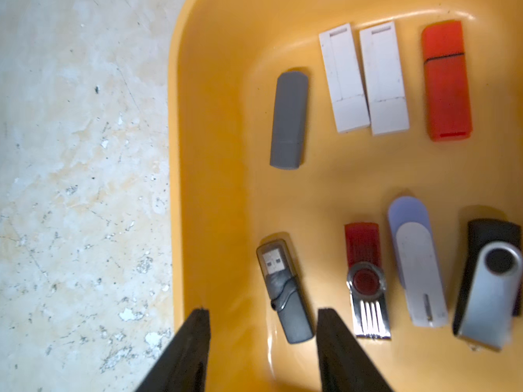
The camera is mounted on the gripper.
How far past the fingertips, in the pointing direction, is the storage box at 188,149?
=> Around 5 cm to go.
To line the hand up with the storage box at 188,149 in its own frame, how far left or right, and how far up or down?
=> Move the gripper 3 cm left and 4 cm up.
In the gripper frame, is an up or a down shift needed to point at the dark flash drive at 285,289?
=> It's down.
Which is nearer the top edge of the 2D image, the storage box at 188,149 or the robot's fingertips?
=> The storage box at 188,149 is closer to the top edge than the robot's fingertips.
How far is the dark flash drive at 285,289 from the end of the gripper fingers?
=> The dark flash drive at 285,289 is 6 cm away.
